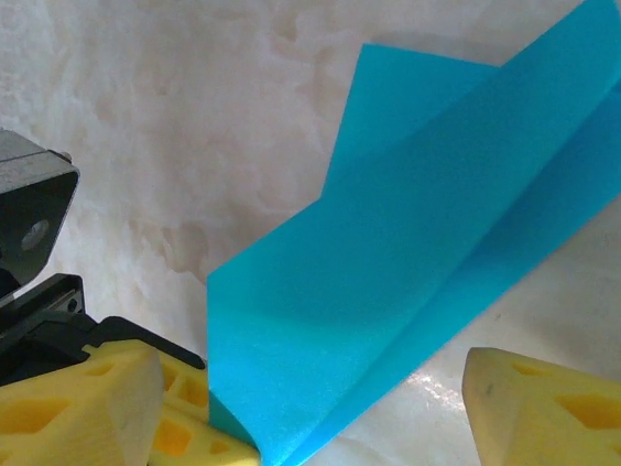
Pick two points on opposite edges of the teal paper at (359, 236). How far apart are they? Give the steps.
Physical size ~ 12.9 cm
Endpoints: (209, 365), (618, 16)
Size in the image = sqrt((618 - 209)**2 + (365 - 16)**2) = 538 px
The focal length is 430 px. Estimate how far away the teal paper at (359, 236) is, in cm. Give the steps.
Distance from the camera = focal length * physical size / size in the image = 430 * 12.9 / 538 = 10.3 cm
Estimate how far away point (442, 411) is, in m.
0.121
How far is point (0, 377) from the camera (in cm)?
12.4
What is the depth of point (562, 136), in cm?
9.0
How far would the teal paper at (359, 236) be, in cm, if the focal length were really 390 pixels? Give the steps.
Distance from the camera = focal length * physical size / size in the image = 390 * 12.9 / 538 = 9.4 cm
